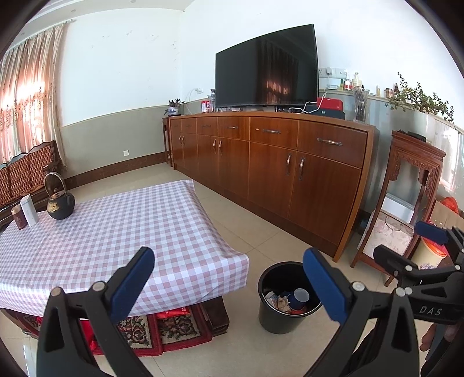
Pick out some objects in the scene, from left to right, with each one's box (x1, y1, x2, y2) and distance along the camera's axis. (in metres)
1. green potted plant: [165, 98, 182, 116]; 2.401 m
2. wooden sideboard cabinet: [167, 112, 375, 262]; 0.911 m
3. black flat-screen television: [215, 24, 318, 108]; 1.019 m
4. black trash can: [258, 262, 322, 334]; 0.639 m
5. blue paper cup: [287, 288, 310, 310]; 0.533 m
6. red box: [317, 97, 343, 111]; 0.756 m
7. glass vase: [352, 86, 369, 124]; 0.694 m

